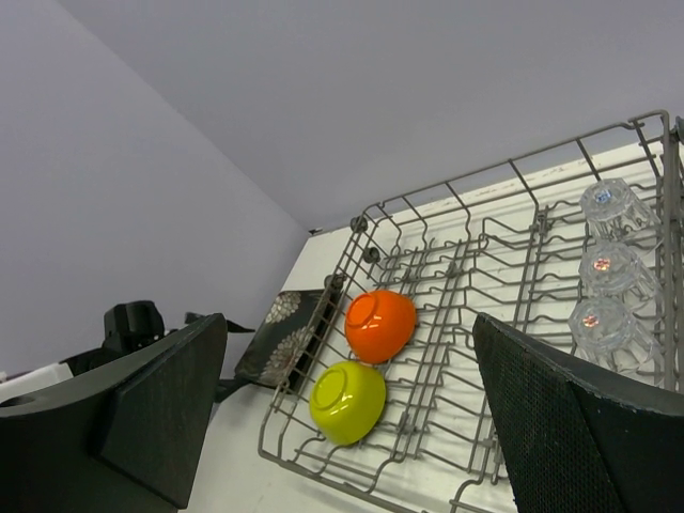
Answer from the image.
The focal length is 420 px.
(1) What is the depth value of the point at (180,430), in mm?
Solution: 110 mm or so.
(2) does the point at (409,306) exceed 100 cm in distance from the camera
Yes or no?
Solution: No
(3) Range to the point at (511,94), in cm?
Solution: Close to 58.7 cm.
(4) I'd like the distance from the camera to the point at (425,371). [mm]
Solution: Its depth is about 539 mm.
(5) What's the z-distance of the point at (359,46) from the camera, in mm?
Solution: Roughly 620 mm.
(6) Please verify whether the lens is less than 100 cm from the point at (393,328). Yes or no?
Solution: Yes
